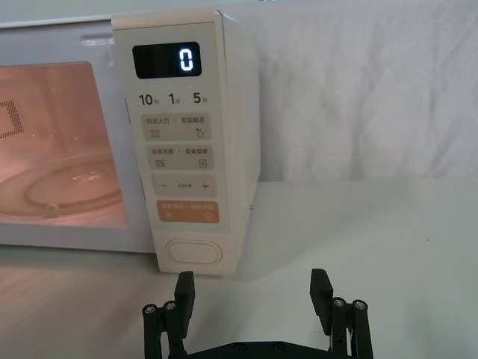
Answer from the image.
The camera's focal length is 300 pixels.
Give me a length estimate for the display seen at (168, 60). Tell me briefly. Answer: Physically, the display seen at (168, 60) is about 5.2 centimeters in length.
